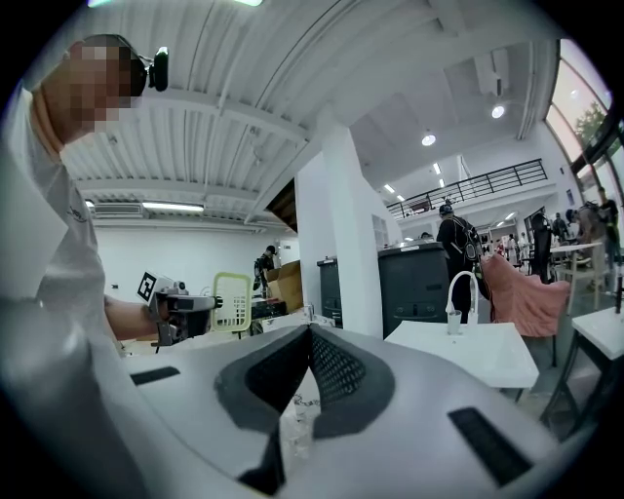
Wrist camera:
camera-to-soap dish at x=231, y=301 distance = 0.28 m
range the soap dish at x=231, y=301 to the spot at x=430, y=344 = 0.82 m
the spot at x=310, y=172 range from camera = 2.02 m
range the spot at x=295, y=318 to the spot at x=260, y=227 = 3.14 m
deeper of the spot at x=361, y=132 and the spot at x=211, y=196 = the spot at x=361, y=132
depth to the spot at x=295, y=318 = 1.28 m
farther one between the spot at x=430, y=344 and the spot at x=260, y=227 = the spot at x=260, y=227
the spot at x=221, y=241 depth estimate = 3.53 m
